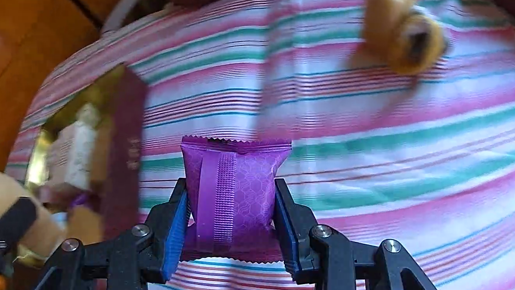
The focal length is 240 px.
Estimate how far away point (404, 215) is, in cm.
13.5
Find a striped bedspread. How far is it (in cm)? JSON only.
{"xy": [407, 141], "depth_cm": 16.0}
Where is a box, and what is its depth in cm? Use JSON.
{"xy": [122, 129], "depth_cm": 24.6}
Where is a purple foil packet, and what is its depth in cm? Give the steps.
Position in the image: (235, 192)
Edge pixels: (187, 198), (275, 200)
Size in the image = √((275 - 187)² + (200 - 198)²) = 88 px
Actual size ≈ 3.9 cm
Distance from the camera = focal length × actual size / size in the image = 240 × 3.9 / 88 = 10.6 cm
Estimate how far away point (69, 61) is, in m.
0.625
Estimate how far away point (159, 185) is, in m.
0.239
